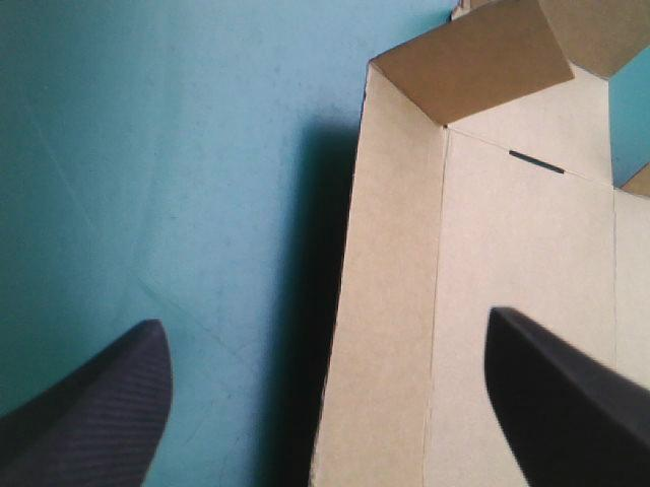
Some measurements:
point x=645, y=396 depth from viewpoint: 8 centimetres
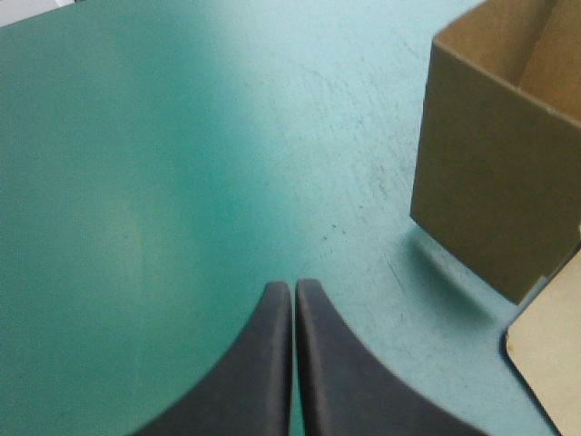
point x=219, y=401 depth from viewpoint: 7 centimetres
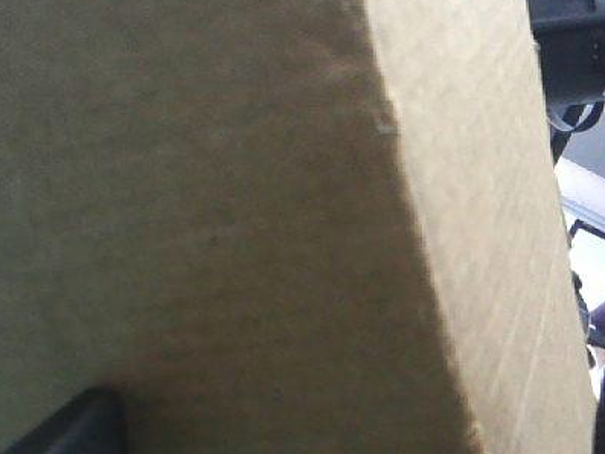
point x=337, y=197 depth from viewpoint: 9 centimetres
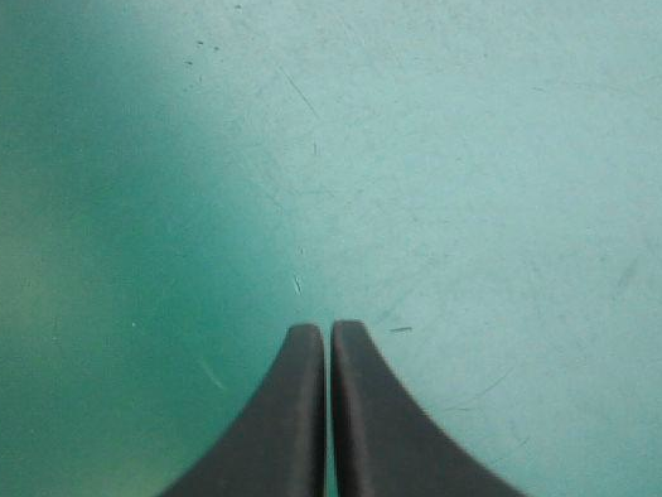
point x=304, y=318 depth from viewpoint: 29 centimetres
